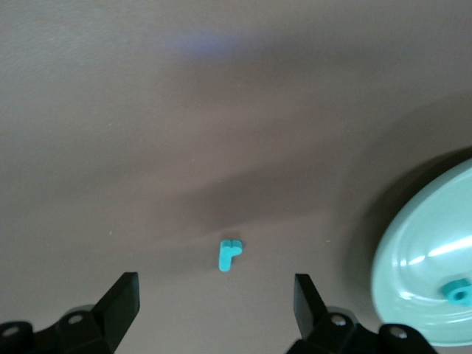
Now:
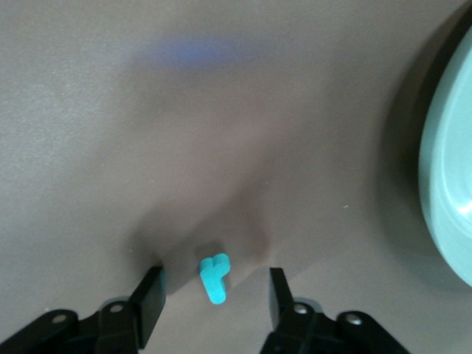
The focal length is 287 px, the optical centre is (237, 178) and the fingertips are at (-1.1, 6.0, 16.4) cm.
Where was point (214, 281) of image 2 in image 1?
[227, 256]
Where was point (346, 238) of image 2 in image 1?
[319, 261]
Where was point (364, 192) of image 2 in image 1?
[343, 238]
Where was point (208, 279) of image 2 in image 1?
[223, 254]
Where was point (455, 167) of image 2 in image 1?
[405, 244]
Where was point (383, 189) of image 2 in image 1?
[355, 241]
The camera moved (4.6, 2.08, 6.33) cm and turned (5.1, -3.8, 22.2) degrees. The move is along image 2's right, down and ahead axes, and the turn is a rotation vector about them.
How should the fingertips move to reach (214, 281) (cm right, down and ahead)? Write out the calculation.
Match in image 1: (227, 256)
Lens distortion: small
Without the rotation = (227, 256) rotated by (-5.1, 3.8, -22.2) degrees = (282, 278)
Disparity in x = 282 - 214 = 68 px
Pixels from centre = 282 - 237 = 45 px
Depth = (focal length * move right - pixels from centre * move ahead) / disparity = (287 * 4.6 - 45 * 6.33) / 68 = (1320.2 - 284.85) / 68 = 1035.35 / 68 = 15.2 cm
Right of the camera = (x - centre x) * depth / focal length = (214 - 237) * 15.2 / 287 = -1.2 cm
Down from the camera = (y - centre y) * depth / focal length = (281 - 178) * 15.2 / 287 = 5.5 cm
Offset = (right, down, depth) - fingertips = (-1.2, 5.5, 15.2) - (-1.1, 6.0, 16.4) = (-0.1, -0.5, -1.2) cm
Is that point where the fingertips would close? yes
